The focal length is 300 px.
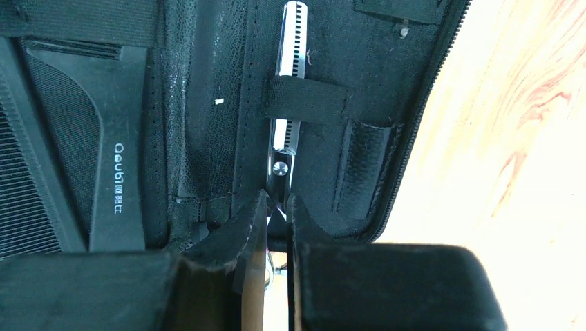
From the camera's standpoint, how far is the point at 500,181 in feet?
0.658

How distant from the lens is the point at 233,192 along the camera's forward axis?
147mm

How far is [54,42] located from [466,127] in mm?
200

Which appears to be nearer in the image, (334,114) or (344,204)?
(334,114)

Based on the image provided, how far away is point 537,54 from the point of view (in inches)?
6.43

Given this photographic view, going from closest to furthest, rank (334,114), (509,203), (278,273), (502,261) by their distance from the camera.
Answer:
(334,114) → (278,273) → (509,203) → (502,261)

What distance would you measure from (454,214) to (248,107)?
16.3cm

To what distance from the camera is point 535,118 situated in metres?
0.183

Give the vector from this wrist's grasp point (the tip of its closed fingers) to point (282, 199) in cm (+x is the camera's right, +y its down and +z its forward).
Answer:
(0.2, 0.0, 0.3)

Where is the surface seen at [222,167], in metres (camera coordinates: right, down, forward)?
(-0.032, 0.002, 0.140)

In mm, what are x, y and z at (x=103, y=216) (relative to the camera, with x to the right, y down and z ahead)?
(-83, 24, 131)

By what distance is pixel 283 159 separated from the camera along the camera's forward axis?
0.143m

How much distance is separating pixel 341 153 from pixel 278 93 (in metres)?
0.048

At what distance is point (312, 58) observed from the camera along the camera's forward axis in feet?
0.427

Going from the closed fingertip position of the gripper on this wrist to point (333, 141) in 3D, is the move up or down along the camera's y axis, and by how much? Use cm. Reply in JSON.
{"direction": "up", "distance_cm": 2.9}

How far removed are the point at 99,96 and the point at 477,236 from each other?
25.3 centimetres

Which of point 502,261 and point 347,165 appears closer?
point 347,165

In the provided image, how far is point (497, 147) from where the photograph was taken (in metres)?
0.187

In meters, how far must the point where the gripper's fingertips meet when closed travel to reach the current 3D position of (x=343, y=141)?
0.044

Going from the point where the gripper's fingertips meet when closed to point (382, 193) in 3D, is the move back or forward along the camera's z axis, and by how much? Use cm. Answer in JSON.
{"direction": "forward", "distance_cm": 2.0}

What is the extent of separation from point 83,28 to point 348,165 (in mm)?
125

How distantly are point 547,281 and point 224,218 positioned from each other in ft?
1.021

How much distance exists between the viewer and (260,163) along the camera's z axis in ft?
0.472

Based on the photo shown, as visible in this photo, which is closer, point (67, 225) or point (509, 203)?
point (67, 225)

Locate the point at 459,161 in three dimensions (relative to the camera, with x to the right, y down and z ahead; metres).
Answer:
(0.106, -0.002, 0.184)

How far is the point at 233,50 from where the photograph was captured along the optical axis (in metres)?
0.120

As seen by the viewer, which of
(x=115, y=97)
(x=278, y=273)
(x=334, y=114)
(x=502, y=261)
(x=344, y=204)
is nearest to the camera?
(x=115, y=97)
